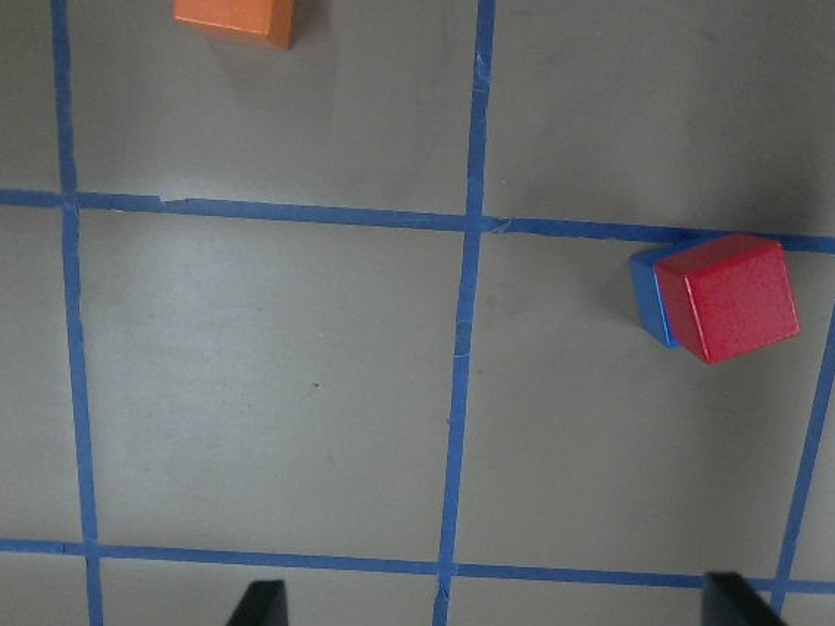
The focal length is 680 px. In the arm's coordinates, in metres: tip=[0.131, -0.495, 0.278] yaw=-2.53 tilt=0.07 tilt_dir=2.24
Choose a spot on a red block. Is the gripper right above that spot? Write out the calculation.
Red block: pixel (725, 290)
Where the gripper would land: (457, 354)
Offset right in the picture: about 0.129 m
Offset up in the picture: about 0.048 m
Picture right, in the arm's axes = (cos(yaw), sin(yaw)) = (cos(-2.53), sin(-2.53)) = (-0.819, -0.574)
Picture up, in the arm's axes = (-sin(yaw), cos(yaw)) = (0.574, -0.819)
Move = offset right * picture right + offset up * picture up = 0.129 * (-0.819, -0.574) + 0.048 * (0.574, -0.819) = (-0.078, -0.113) m
New position = tip + move = (0.131, -0.495) + (-0.078, -0.113) = (0.053, -0.608) m
Distance to move = sqrt((-0.078)^2 + (-0.113)^2) = 0.137 m
Lined up (within 0.02 m)? 0.137 >= 0.02, so no
